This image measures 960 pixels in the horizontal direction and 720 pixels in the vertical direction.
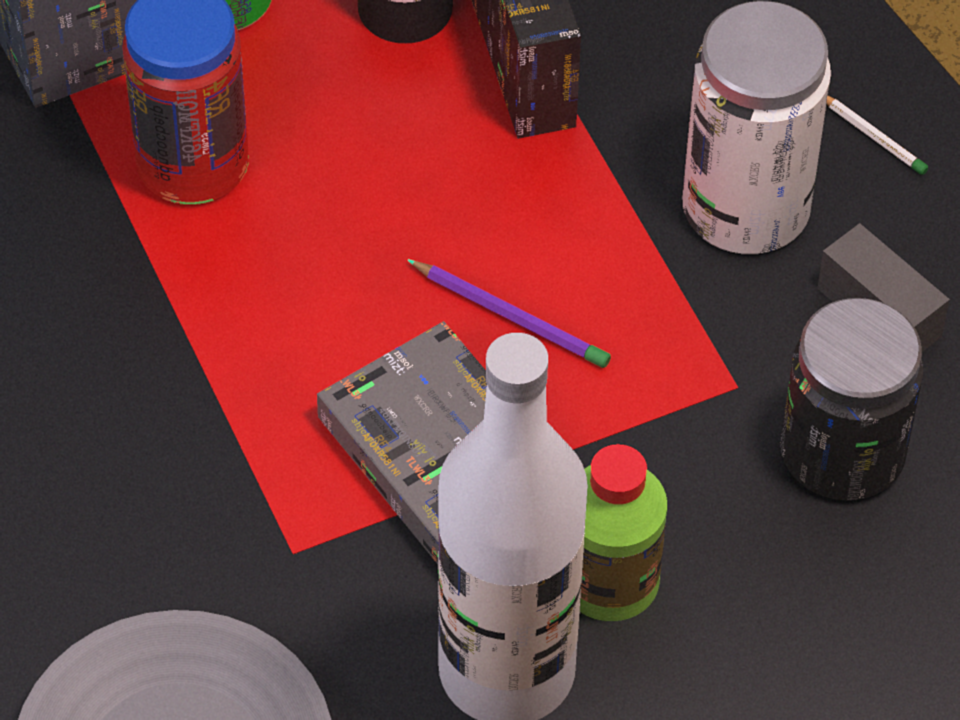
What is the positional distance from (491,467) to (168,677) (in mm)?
283

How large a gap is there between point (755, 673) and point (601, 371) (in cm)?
21.7

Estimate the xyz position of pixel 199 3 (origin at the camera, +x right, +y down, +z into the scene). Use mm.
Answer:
(-163, -207, 2026)

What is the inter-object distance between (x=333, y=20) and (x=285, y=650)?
0.467 m

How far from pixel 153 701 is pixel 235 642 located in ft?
0.181

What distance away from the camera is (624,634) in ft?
6.384

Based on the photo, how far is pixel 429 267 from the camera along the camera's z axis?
2.076 metres

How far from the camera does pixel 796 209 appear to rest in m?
2.068

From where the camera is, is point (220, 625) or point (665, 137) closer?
point (220, 625)

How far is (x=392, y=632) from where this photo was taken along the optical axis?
1.945 m

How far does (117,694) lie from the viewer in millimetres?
1914

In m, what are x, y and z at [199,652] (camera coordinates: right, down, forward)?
(-0.155, 0.161, 1.923)

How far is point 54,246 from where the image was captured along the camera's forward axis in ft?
6.869

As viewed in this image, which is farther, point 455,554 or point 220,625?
point 220,625

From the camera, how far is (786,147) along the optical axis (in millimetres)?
2007

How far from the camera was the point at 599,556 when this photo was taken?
1.896 metres

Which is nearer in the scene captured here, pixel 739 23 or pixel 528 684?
pixel 528 684
